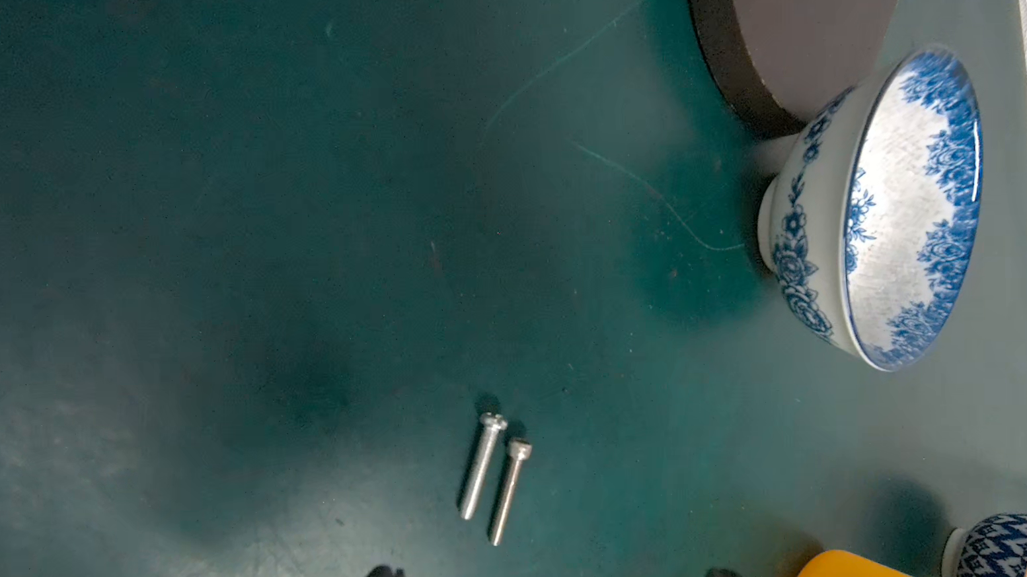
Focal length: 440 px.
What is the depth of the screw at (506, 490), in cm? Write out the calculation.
Real span ≈ 3.5 cm
Edges: (492, 543), (521, 440)
Span in the image = sqrt((521 - 492)^2 + (543 - 440)^2) = 107 px
Distance = focal length * real span / span in the image = 440 * 3.5 / 107 = 14.4 cm
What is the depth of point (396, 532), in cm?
13.5
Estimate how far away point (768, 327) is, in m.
0.222
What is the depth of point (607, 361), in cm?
17.1
